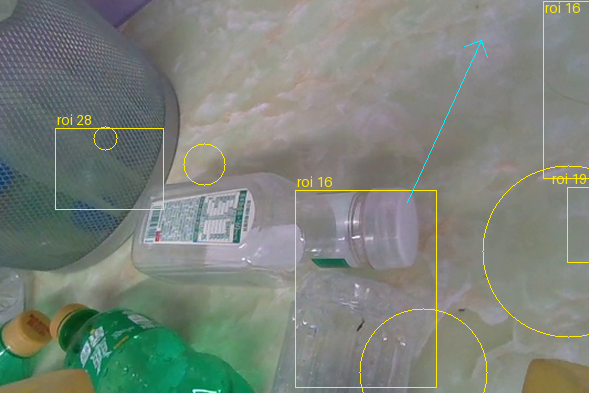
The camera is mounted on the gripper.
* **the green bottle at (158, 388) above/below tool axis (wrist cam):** Down 9.6cm
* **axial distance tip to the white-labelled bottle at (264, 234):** 12.6cm
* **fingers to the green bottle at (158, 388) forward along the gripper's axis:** 9.1cm
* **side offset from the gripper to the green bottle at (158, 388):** Left 7.3cm
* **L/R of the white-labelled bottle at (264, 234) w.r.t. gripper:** Left
